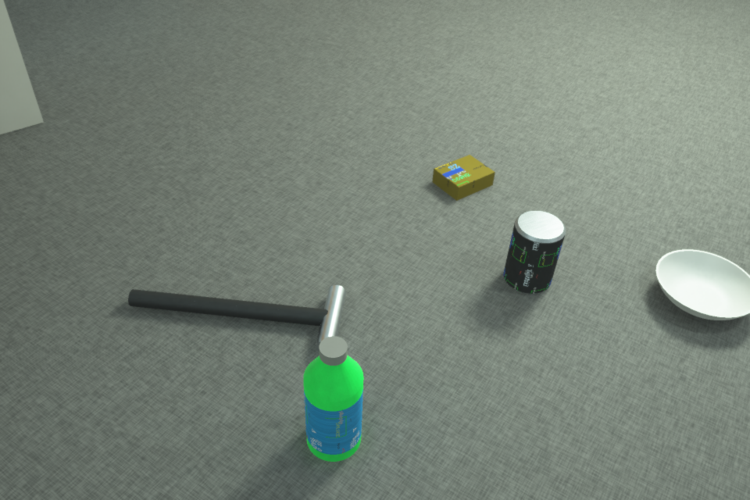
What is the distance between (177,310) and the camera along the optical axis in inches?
37.40

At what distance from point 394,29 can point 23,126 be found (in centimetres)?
93.2

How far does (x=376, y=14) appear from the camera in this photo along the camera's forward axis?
182.9cm

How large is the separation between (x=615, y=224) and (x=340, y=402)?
667 millimetres

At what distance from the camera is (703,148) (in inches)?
53.39

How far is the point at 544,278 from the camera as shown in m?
0.993

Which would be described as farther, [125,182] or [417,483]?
[125,182]

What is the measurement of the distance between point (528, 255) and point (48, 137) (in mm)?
951

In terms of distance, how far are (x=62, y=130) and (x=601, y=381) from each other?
1098 mm

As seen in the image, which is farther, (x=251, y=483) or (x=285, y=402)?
(x=285, y=402)

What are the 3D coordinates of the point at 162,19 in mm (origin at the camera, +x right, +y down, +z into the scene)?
(-562, -609, 1751)

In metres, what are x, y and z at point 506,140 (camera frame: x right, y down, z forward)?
(0.269, -0.224, 1.353)

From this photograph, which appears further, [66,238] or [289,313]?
[66,238]

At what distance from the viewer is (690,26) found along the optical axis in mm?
1845

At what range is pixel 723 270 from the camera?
3.405 feet

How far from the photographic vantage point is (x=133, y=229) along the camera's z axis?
1097 mm

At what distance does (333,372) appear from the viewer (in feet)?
2.313
